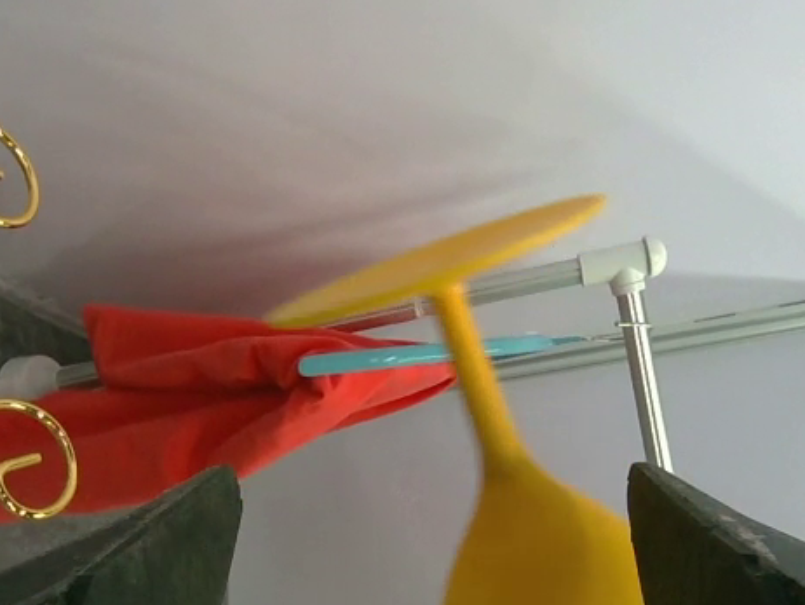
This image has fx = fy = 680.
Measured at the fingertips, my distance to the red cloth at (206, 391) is 13 in.
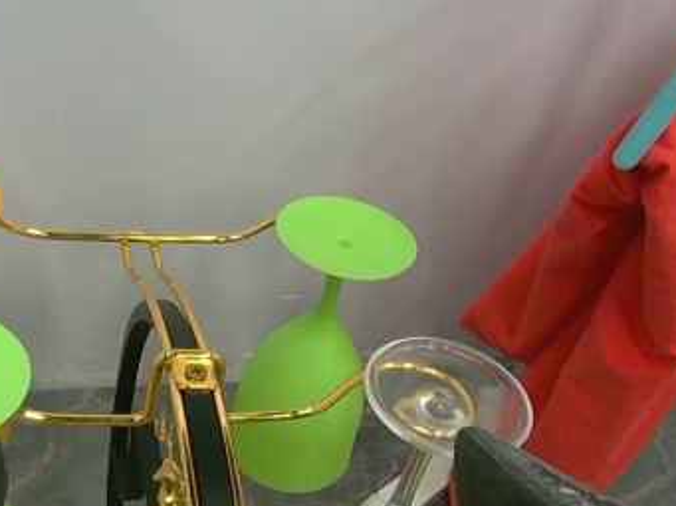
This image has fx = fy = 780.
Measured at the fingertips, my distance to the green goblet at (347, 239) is 11 in.
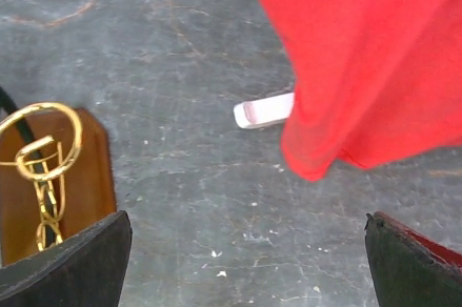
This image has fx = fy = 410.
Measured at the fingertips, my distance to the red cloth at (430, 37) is 7 in.
